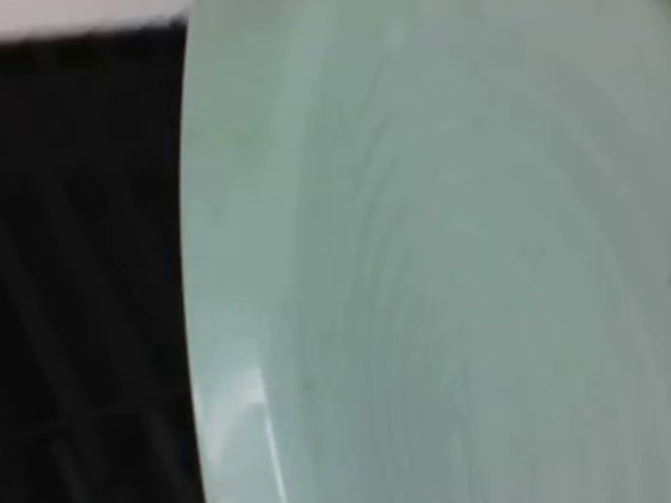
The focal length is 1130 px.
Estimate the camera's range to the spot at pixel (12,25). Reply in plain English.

Measured from the camera, the spot at pixel (12,25) is 21.7 in away.

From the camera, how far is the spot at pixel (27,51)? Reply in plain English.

The distance between the lens and the spot at pixel (27,51) is 21.5 in.

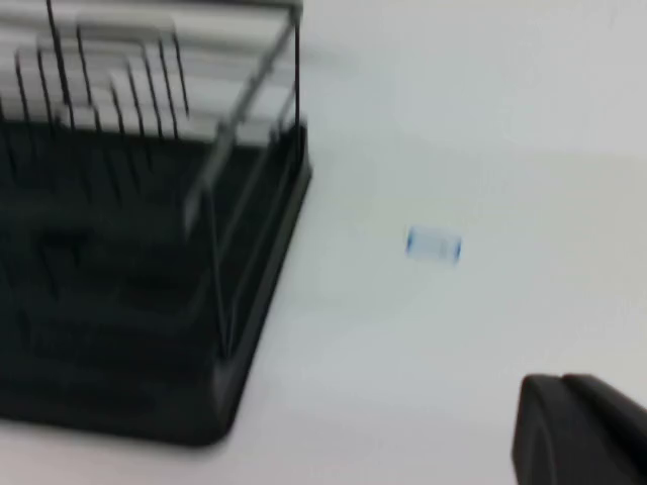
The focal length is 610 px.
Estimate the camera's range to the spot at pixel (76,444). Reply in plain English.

Measured from the camera, the spot at pixel (76,444) is 12.2 in away.

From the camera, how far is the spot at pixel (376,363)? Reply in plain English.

The distance between the lens and the spot at pixel (376,363) is 14.5 in.

